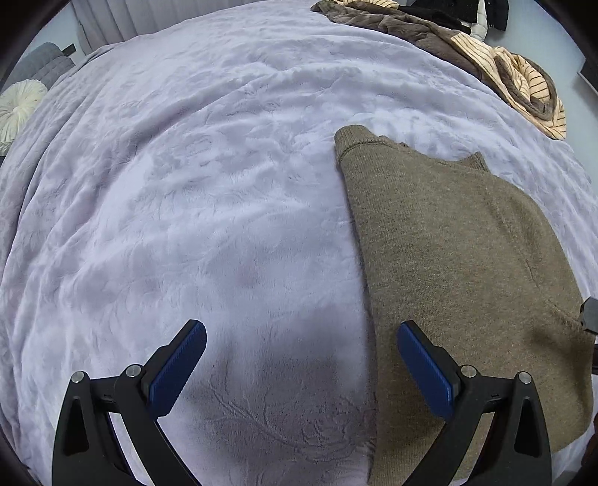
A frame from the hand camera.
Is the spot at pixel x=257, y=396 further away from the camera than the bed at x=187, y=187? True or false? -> false
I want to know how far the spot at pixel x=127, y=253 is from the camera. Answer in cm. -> approx. 17.5 cm
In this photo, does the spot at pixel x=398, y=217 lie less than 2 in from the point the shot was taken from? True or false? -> false
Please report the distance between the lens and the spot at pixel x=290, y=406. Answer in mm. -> approx. 133 mm
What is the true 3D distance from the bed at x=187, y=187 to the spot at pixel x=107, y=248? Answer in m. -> approx. 0.118 m
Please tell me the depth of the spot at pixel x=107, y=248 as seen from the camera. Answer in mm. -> approx. 186 mm
